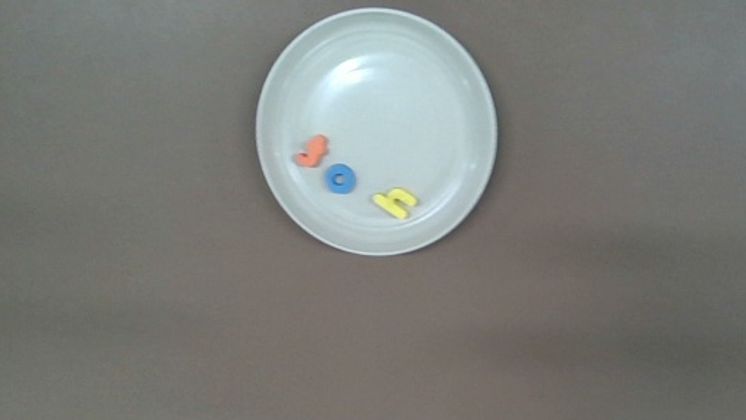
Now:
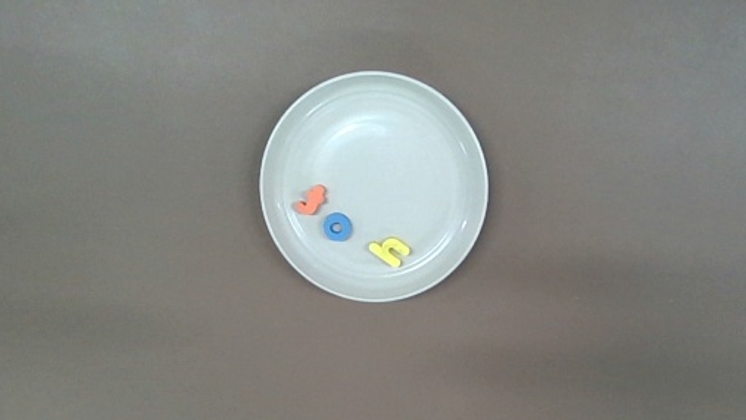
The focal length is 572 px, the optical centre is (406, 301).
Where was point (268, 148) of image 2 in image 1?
[264, 92]
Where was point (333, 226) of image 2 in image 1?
[335, 178]
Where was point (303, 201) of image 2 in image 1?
[304, 152]
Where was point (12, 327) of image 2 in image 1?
[19, 295]
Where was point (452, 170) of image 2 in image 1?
[458, 112]
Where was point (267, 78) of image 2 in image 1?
[260, 23]
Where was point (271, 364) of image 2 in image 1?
[279, 325]
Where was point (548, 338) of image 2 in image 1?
[564, 289]
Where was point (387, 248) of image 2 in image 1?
[392, 199]
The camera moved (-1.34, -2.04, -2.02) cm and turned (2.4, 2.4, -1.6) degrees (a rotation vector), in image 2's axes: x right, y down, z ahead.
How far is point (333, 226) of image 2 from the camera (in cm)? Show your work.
In image 1: (335, 178)
Lens distortion: small
Without the rotation = (335, 178) rotated by (-2.4, -2.4, 1.6) degrees = (314, 200)
Shift in y = 200 - 226 = -26 px
Pixels from centre = 200 - 301 = -101 px
Depth = (focal length * move down - pixels from centre * move ahead) / shift = (572 * (-2.04) - (-101) * (-2.02)) / (-26) = (-1166.88 - 204.02) / (-26) = -1370.9 / (-26) = 52.7 cm
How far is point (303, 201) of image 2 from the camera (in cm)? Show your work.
In image 1: (304, 152)
Lens distortion: small
Without the rotation = (304, 152) rotated by (-2.4, -2.4, 1.6) degrees = (284, 173)
Shift in y = 173 - 201 = -28 px
Pixels from centre = 173 - 301 = -128 px
Depth = (focal length * move down - pixels from centre * move ahead) / shift = (572 * (-2.04) - (-128) * (-2.02)) / (-28) = (-1166.88 - 258.56) / (-28) = -1425.44 / (-28) = 50.9 cm
